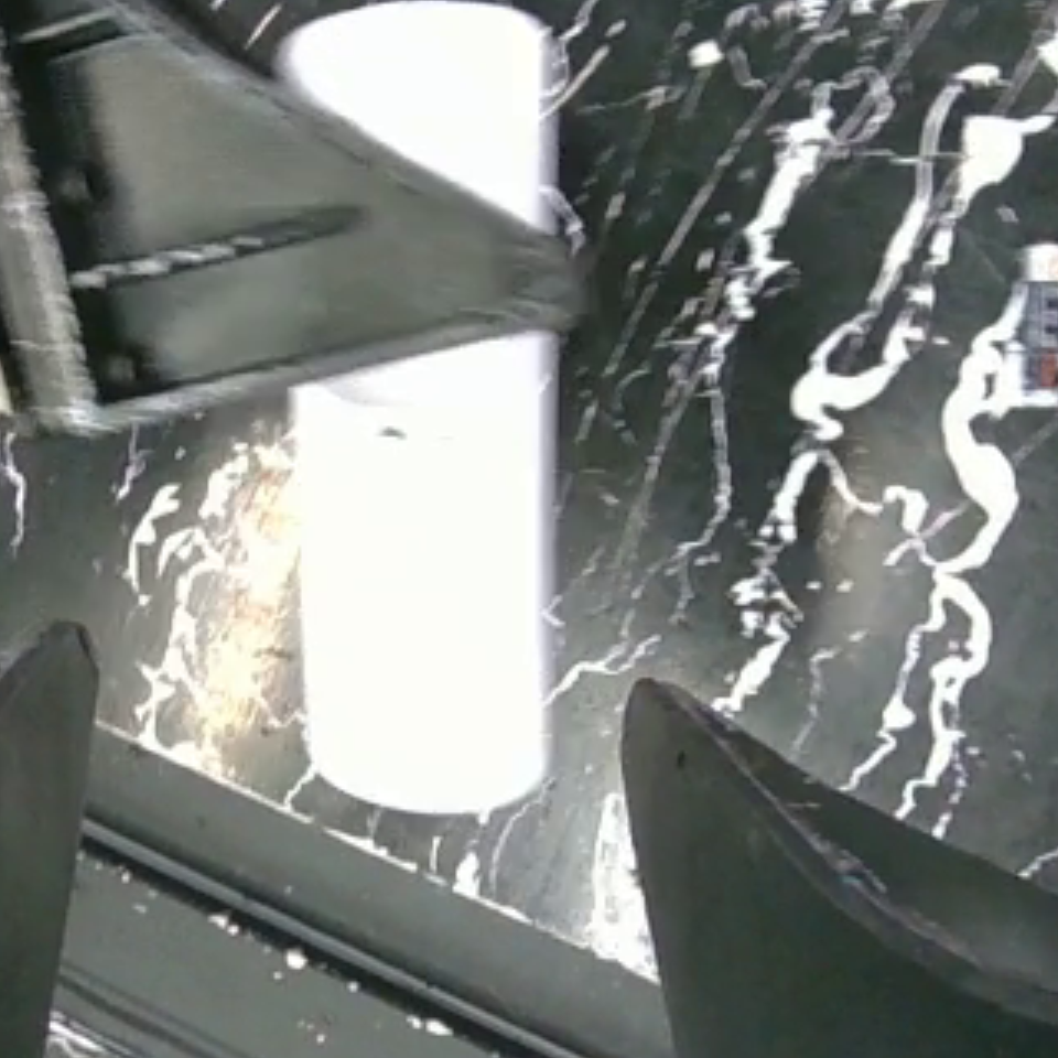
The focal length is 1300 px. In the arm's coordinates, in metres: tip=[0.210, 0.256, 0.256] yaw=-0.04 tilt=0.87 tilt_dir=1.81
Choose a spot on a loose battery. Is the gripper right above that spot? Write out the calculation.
Loose battery: at (1039, 325)
Where the gripper would land: (505, 643)
Offset right in the picture ≈ 0.110 m
Offset up in the picture ≈ 0.071 m
Picture right, in the arm's axes = (cos(yaw), sin(yaw)) = (cos(-0.04), sin(-0.04)) = (0.999, -0.040)
Picture up, in the arm's axes = (-sin(yaw), cos(yaw)) = (0.040, 0.999)
Move = offset right · picture right + offset up · picture up = 0.110 · (0.999, -0.040) + 0.071 · (0.040, 0.999) = (0.113, 0.067) m
Target = tip + move = (0.210, 0.256) + (0.113, 0.067) = (0.323, 0.323) m
Length of the move = √(0.113² + 0.067²) = 0.131 m
Lined up (within 0.02 m)? 0.131 ≥ 0.02, so no
